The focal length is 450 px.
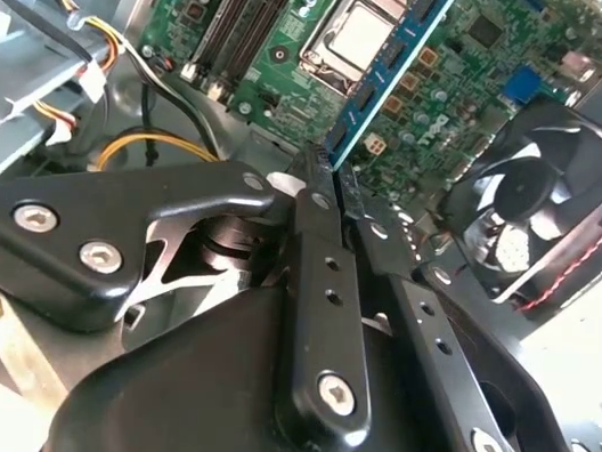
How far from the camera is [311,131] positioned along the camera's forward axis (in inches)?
12.57

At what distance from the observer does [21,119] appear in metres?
0.244

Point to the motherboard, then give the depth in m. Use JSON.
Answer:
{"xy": [301, 13], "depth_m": 0.272}

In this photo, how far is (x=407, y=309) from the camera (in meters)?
0.095

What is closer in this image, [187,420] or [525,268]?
[187,420]

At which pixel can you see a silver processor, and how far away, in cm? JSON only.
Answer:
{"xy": [360, 30], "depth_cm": 27.8}

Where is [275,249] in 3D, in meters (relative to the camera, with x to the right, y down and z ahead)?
(-0.007, 0.006, 0.120)

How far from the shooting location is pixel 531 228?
0.748 ft

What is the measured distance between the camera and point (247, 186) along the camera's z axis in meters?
0.114

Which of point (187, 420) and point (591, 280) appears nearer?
point (187, 420)

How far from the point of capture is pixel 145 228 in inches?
3.29

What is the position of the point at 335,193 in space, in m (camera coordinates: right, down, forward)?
(0.011, -0.011, 0.148)

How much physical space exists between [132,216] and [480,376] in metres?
0.083

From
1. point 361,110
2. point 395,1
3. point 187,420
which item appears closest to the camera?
point 187,420

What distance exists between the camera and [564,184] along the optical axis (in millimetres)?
222

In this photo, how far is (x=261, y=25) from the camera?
0.274 metres

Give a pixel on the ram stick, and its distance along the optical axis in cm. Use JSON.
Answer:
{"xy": [400, 53], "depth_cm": 15.2}

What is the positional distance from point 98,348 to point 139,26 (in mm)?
265

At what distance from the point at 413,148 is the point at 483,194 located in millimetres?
71

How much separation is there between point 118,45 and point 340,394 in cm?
26.3
